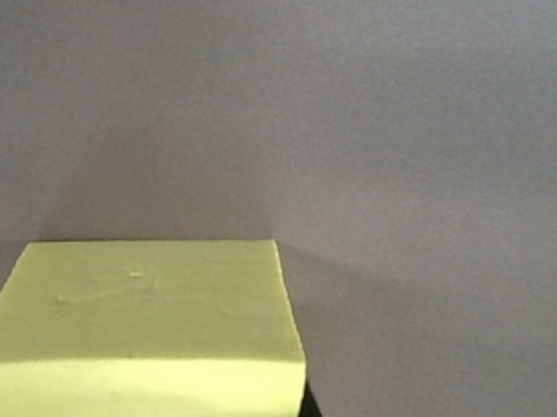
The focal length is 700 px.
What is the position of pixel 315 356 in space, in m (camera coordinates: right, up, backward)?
(0.009, -0.039, -0.192)

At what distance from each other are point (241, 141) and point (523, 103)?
0.067 metres

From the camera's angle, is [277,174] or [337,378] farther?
[337,378]

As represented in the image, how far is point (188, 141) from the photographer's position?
16.8 centimetres

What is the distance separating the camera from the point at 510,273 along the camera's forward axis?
187 millimetres

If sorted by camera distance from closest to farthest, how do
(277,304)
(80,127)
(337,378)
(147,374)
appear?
1. (147,374)
2. (277,304)
3. (80,127)
4. (337,378)

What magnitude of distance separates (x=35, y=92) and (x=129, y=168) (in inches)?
1.16

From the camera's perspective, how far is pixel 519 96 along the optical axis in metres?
0.170

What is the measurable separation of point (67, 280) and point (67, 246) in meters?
0.022

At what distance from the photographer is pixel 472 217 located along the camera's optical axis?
181 mm

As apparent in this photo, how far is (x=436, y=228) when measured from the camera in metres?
0.181

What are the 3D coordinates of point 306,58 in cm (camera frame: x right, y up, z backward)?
(0.6, 3.5, -16.3)

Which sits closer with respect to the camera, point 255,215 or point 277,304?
point 277,304

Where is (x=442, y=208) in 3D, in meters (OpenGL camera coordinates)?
(0.040, 0.000, -0.179)

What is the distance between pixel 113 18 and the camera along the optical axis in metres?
0.157

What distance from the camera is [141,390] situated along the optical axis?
12.1 cm

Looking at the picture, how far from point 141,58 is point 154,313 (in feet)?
0.200

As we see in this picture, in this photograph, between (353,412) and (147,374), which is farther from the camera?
(353,412)

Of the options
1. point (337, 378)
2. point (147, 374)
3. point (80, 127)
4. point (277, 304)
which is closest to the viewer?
point (147, 374)

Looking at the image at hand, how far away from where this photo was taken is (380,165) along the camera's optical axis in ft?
0.571

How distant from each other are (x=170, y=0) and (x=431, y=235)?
8.6 centimetres

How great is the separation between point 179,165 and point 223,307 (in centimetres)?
4.4

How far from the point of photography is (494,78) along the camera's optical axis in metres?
0.168
